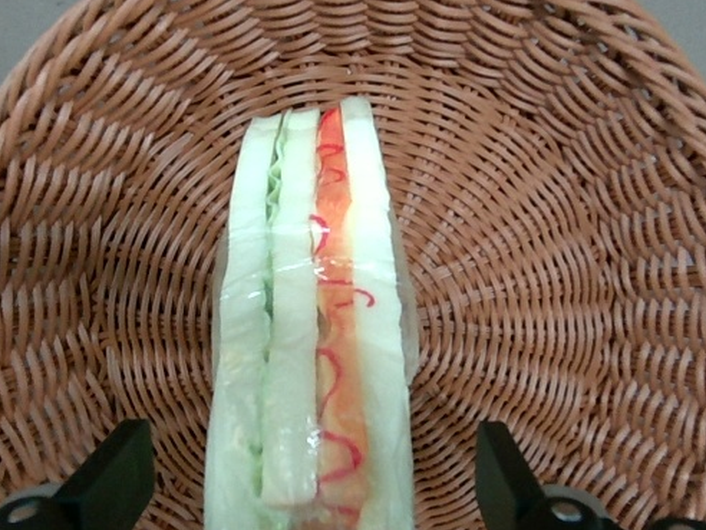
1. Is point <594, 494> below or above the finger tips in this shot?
below
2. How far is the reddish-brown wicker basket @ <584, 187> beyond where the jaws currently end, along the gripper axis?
8cm
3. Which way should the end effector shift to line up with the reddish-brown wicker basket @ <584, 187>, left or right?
right
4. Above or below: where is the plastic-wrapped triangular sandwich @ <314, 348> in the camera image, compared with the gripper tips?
above
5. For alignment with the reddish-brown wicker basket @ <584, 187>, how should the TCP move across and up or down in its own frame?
11cm to the right / 7cm up
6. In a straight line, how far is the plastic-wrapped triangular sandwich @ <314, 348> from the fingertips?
4cm
